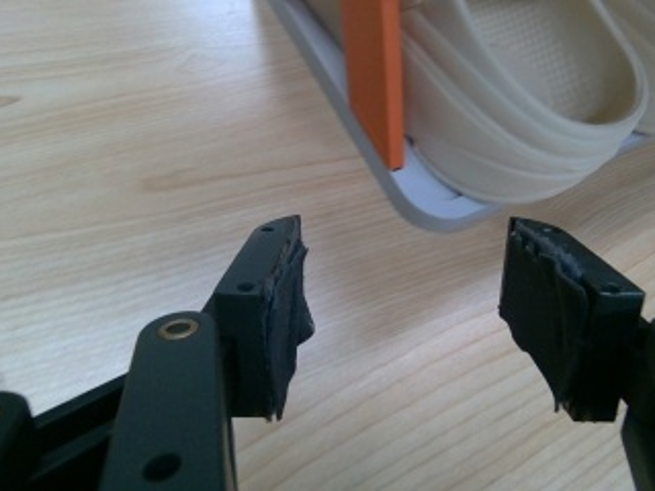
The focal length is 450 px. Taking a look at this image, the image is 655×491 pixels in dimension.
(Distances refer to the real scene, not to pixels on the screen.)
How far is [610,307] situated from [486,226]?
0.133 m

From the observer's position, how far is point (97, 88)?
194 mm

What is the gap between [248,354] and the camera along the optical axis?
0.078 meters

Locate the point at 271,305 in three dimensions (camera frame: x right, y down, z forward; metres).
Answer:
(-0.010, 0.010, 0.078)

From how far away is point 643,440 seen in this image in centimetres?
6.6

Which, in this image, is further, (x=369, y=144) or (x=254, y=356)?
(x=369, y=144)

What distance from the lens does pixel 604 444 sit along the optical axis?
0.541 feet

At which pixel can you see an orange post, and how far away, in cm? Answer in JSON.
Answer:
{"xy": [373, 70], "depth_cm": 17.2}

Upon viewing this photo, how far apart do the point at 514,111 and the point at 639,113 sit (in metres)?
0.051

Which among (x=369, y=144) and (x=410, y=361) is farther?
(x=369, y=144)

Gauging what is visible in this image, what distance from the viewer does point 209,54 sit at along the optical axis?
21.3 cm

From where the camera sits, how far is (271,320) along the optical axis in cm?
7.8

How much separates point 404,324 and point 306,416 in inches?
1.99

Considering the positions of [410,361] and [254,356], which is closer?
[254,356]

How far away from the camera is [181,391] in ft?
0.195

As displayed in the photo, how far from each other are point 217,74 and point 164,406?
0.184m

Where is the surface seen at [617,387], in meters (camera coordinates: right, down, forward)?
(0.051, 0.025, 0.075)

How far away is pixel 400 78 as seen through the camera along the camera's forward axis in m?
0.168
